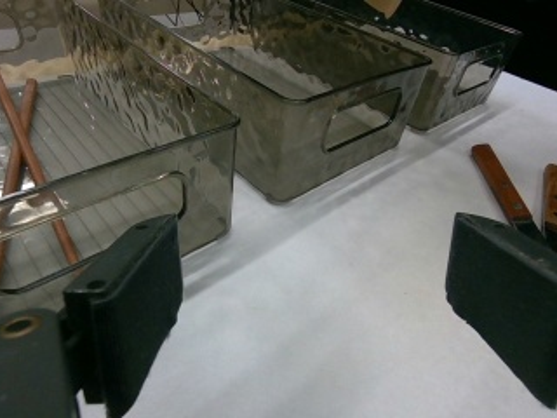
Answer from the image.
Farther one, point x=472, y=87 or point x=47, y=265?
Point x=472, y=87.
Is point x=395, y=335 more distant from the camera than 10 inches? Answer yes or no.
No.
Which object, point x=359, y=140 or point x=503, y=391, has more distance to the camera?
Point x=359, y=140.
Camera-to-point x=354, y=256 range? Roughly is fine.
9 inches.
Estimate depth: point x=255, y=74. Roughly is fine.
16 inches.
